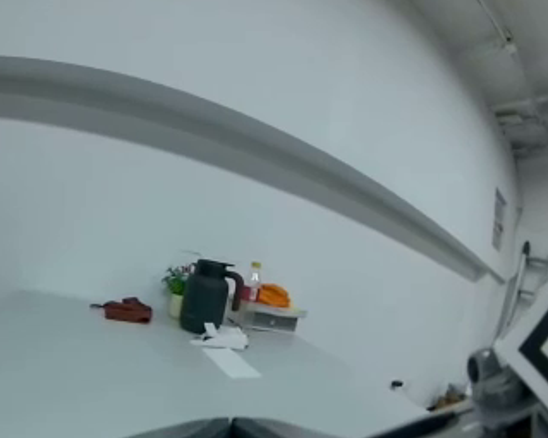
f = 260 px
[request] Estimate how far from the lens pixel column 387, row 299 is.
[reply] 145 cm
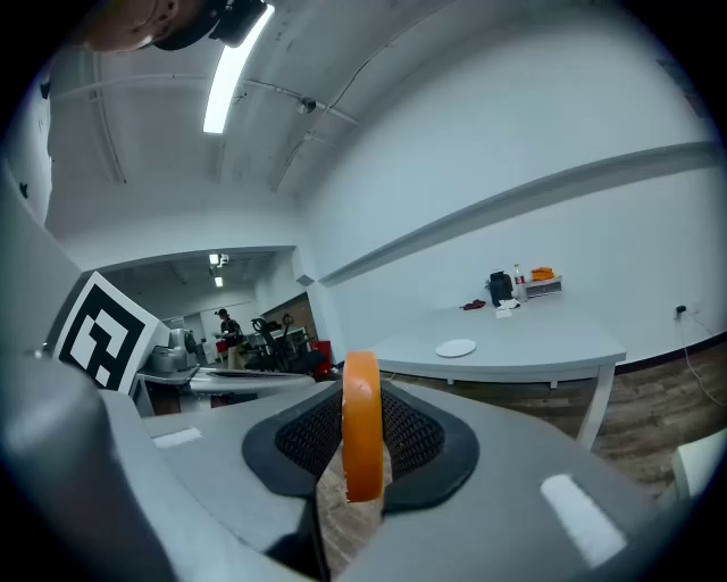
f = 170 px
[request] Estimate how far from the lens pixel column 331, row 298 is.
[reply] 263 cm
